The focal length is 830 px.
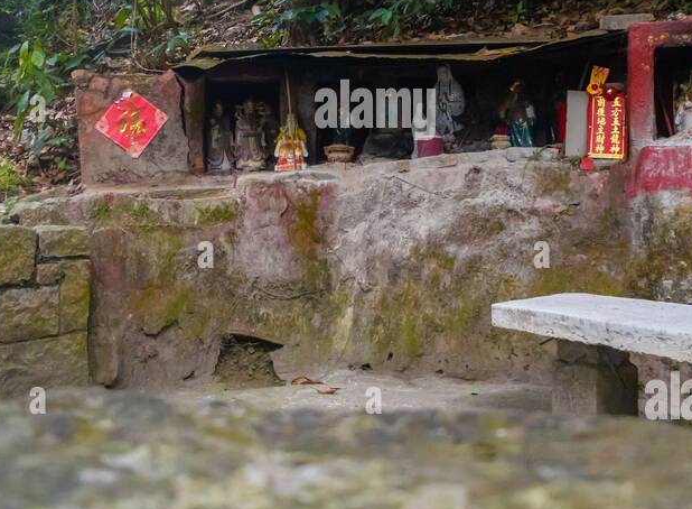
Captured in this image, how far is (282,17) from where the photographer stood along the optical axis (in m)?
6.70

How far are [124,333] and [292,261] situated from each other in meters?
1.12

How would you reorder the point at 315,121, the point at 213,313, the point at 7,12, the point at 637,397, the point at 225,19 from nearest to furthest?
the point at 637,397
the point at 213,313
the point at 315,121
the point at 225,19
the point at 7,12

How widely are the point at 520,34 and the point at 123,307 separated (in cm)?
336

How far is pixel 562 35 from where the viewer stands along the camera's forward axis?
5.53 m

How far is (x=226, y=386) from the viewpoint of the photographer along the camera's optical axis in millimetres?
5317

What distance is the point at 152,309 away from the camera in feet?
17.3

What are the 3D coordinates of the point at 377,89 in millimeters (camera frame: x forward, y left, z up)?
(6409, -253, 1303)

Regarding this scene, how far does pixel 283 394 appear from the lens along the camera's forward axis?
16.3 feet

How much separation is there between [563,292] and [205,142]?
3.03 metres

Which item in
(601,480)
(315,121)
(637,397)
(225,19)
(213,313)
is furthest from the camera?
(225,19)

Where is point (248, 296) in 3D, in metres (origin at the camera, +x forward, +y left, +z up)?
(5.43, 0.63, -0.26)

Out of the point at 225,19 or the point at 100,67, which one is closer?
the point at 100,67

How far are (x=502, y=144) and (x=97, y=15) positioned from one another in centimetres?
562

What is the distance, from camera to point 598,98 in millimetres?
5224

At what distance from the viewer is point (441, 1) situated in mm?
6360

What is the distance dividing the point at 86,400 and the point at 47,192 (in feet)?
17.2

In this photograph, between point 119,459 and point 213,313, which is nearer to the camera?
point 119,459

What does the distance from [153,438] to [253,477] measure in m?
0.18

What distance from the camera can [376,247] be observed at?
5336 millimetres

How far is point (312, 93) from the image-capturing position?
642 cm

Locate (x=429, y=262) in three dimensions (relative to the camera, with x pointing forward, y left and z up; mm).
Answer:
(5198, -525, -43)
